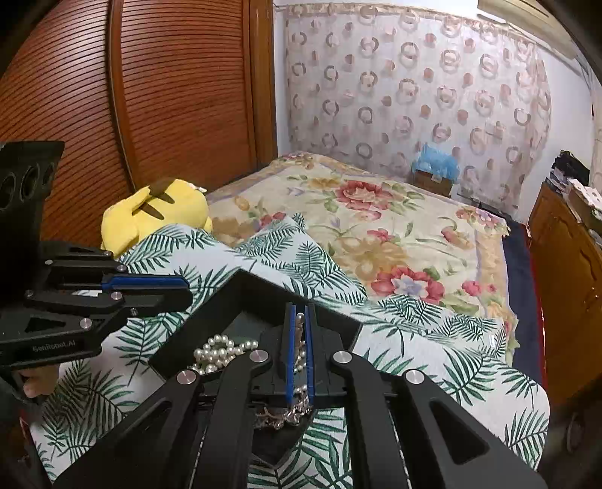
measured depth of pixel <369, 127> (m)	1.65
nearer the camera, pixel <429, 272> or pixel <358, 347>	pixel <358, 347>
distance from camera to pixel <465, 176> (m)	1.42
